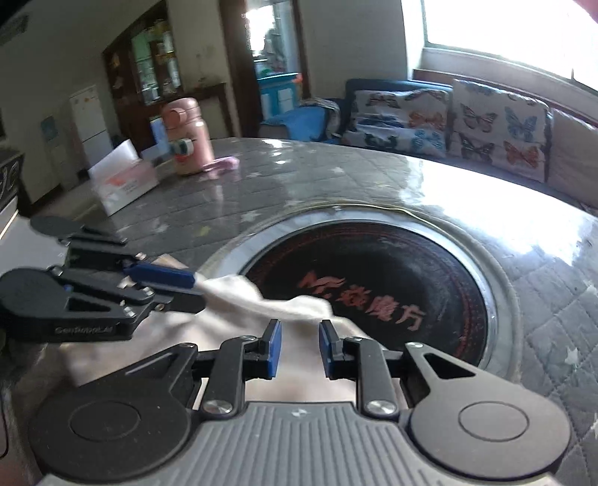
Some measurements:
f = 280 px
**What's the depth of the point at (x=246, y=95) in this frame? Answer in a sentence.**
The camera is separated from the point at (x=246, y=95) by 93.3 in.

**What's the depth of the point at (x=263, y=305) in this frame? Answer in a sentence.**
The camera is separated from the point at (x=263, y=305) by 7.6 in.

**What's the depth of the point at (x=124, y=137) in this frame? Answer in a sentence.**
The camera is separated from the point at (x=124, y=137) by 143.2 in.

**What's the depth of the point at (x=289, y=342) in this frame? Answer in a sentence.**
The camera is separated from the point at (x=289, y=342) by 6.5 in.

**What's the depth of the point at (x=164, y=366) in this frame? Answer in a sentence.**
The camera is separated from the point at (x=164, y=366) by 3.0 in.

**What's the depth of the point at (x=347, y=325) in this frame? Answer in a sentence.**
The camera is separated from the point at (x=347, y=325) by 7.1 in.

